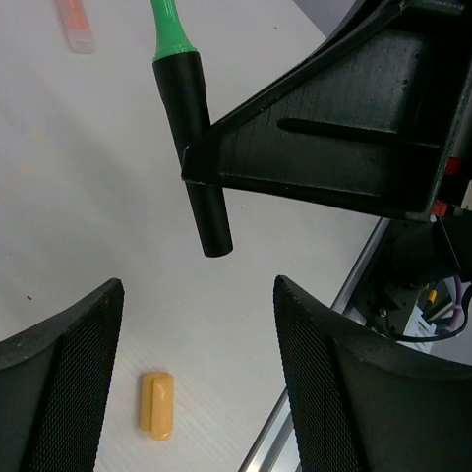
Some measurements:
Please say distance from gripper finger tip until the orange-pink pen. Report lengths in inches.
=> 13.7 inches.
Work out how far the gripper fingertips are from the green cap @ x=172, y=41. Report lengths in inches.
=> 3.4 inches.
